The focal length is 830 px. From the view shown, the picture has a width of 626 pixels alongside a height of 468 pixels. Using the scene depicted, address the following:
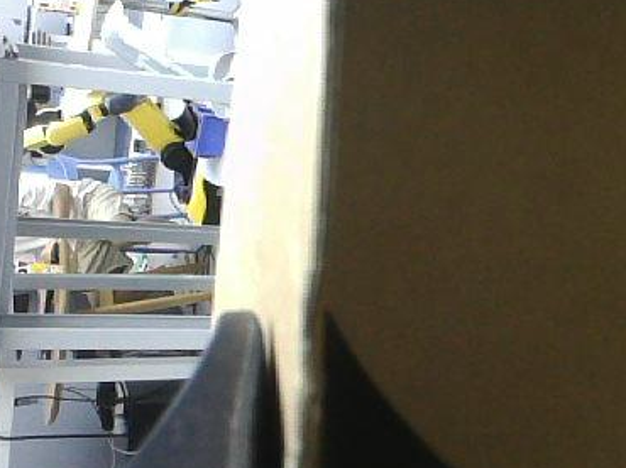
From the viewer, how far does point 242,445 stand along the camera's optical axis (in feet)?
0.28

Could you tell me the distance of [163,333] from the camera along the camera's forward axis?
1818 millimetres

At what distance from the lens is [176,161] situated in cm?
332.2

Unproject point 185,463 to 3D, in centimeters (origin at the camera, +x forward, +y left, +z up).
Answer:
(8.0, 1.2, -2.1)

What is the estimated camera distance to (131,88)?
1685 millimetres

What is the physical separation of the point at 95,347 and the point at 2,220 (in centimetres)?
35.3

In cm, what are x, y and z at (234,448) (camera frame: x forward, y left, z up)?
(8.3, 0.8, -2.1)

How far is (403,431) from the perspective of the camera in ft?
0.28

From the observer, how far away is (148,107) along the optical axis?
335.2cm

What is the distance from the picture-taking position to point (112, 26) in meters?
2.12

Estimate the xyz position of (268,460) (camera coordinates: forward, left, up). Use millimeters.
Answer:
(95, 5, -25)

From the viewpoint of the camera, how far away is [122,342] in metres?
1.78

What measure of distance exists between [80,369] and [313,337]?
1858 millimetres

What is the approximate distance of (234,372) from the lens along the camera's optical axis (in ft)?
0.32

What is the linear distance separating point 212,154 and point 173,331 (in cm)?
63.7
